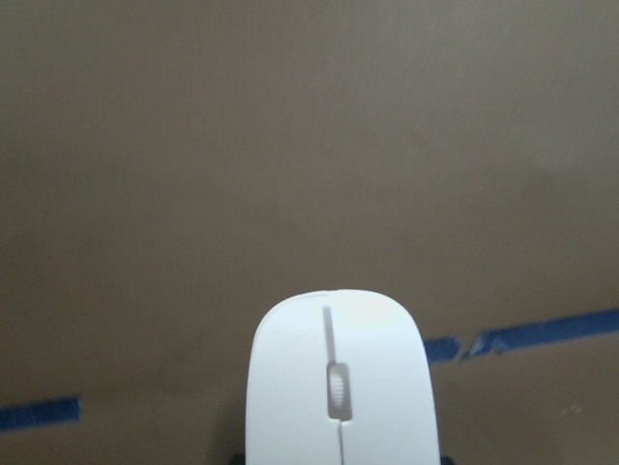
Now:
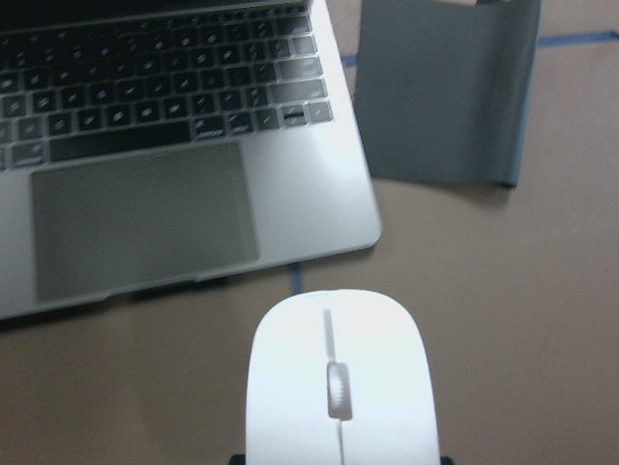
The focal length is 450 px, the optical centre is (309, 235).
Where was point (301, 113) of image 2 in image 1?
out of view
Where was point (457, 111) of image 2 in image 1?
out of view
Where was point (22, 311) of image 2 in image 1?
out of view
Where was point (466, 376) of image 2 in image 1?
out of view
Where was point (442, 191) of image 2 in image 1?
out of view
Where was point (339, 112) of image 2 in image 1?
out of view
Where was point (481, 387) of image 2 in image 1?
out of view
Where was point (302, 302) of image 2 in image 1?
moved
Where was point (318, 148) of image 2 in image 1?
out of view
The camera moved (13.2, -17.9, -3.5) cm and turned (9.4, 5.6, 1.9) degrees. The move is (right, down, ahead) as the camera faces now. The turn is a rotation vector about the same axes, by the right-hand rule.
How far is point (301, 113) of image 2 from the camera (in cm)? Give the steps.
In image 1: out of view, so can't triangulate
Depth ≈ 32.4 cm
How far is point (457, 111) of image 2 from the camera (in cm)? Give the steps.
In image 1: out of view, so can't triangulate
Depth ≈ 34.8 cm
